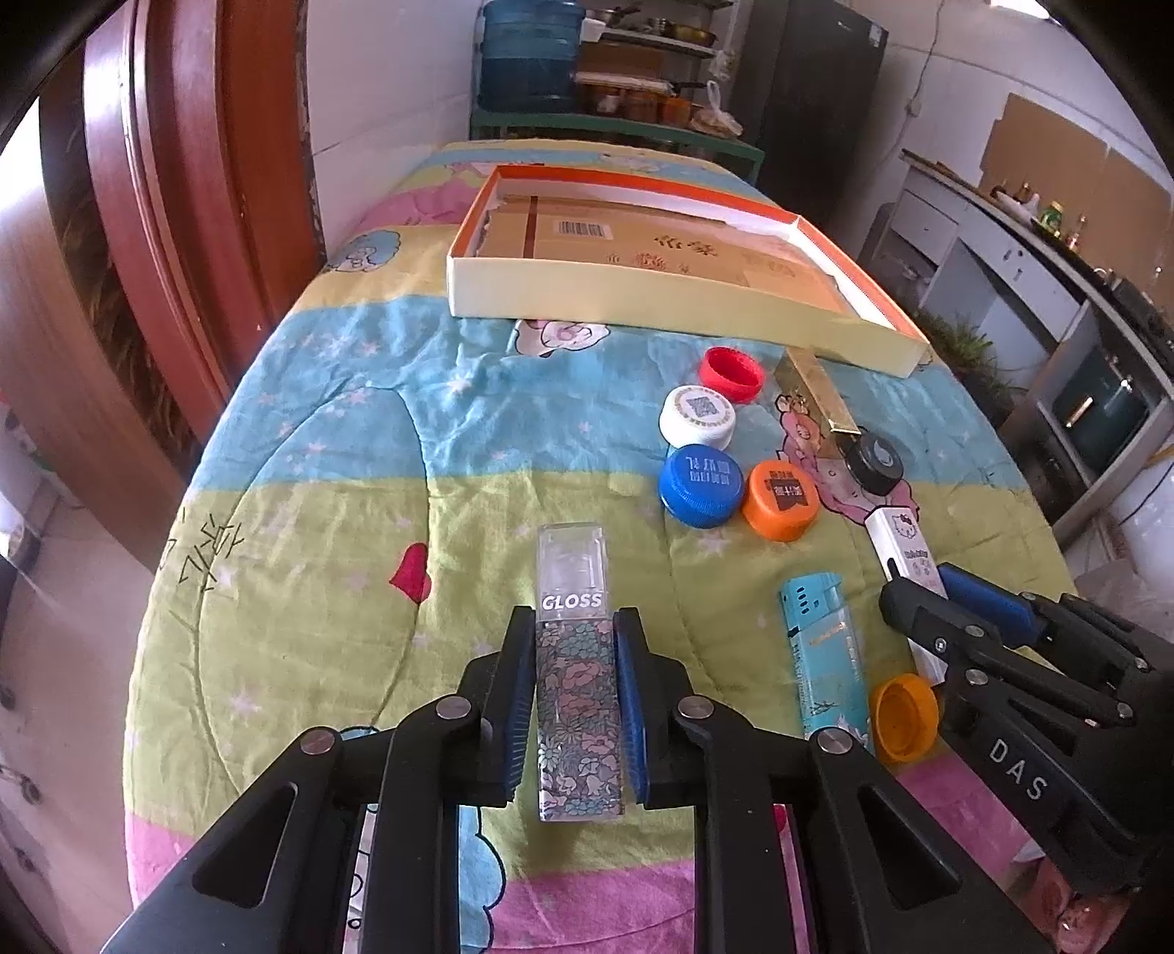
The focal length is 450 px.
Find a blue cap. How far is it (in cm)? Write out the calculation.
Location: (703, 485)
Endpoints: (661, 473), (741, 500)
Size in pixels = sqrt((741 - 661)**2 + (500 - 473)**2) = 84 px
Actual size ~ 3.0 cm
Distance = focal length * actual size / size in pixels = 450 * 3.0 / 84 = 16.1 cm
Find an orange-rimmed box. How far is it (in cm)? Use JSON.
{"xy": [593, 246], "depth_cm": 26.4}
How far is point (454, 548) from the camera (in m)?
0.137
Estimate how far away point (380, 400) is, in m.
0.172
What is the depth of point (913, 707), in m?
0.112
